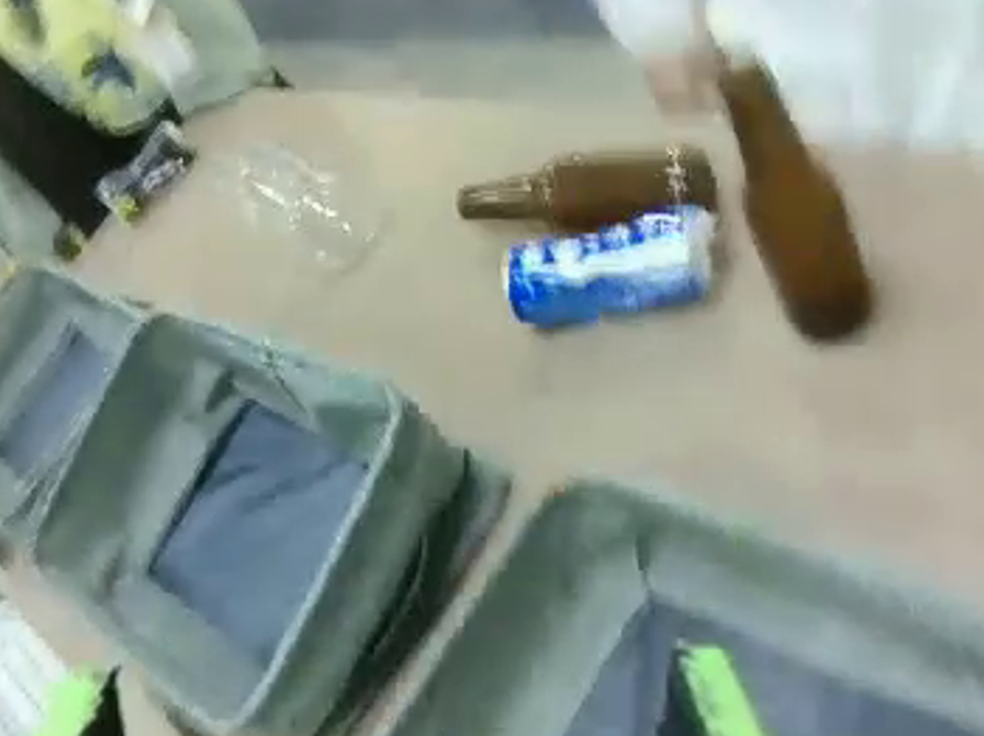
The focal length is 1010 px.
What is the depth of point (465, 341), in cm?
71.0
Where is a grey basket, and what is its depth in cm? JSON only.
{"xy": [265, 523], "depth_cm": 71.2}
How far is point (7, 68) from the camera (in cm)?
115.9
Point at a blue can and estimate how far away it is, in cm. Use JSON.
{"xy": [645, 262], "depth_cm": 59.4}
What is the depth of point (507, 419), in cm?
64.9
